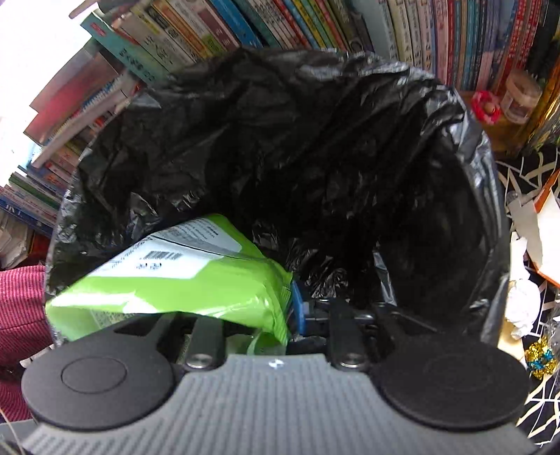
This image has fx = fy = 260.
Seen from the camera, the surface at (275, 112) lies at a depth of 7.2 inches.
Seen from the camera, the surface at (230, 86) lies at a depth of 6.9 inches.
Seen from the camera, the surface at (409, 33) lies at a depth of 7.0 inches.
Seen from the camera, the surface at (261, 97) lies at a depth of 7.0 inches.
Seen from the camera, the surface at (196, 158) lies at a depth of 8.4 inches.
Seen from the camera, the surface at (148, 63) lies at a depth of 8.8 inches.
